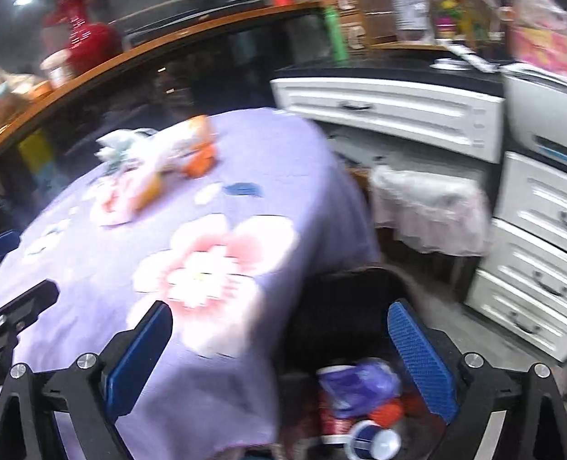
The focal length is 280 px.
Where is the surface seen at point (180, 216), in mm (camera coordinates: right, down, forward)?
(-123, -15, 319)

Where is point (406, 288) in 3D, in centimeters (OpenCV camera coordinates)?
(17.2, 8.2, 36.0)

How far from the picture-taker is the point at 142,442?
0.152 m

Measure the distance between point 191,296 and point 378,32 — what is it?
102.3 cm

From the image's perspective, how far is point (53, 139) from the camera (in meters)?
1.171

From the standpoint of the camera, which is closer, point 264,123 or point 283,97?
point 264,123

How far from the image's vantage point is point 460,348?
2.283ft

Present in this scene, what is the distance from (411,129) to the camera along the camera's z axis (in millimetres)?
610

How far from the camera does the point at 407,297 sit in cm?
35.9

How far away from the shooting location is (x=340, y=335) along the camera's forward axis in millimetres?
485

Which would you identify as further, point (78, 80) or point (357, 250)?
point (78, 80)

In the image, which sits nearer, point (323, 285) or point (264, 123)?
point (323, 285)

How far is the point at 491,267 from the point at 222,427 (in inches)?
28.83

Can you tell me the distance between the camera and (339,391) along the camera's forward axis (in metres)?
0.446

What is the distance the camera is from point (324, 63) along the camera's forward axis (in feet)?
2.627

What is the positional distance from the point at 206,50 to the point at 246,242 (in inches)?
87.73

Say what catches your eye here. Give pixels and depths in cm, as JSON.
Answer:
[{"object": "blue cup", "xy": [373, 440], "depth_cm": 36.2}, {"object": "purple flowered cloth", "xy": [170, 222], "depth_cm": 31.7}, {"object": "purple wrapper", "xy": [359, 383], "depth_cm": 46.1}, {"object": "red can", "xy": [328, 417], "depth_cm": 44.1}, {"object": "dark bin", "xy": [370, 290], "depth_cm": 41.9}]

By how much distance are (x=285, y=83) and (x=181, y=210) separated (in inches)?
29.89
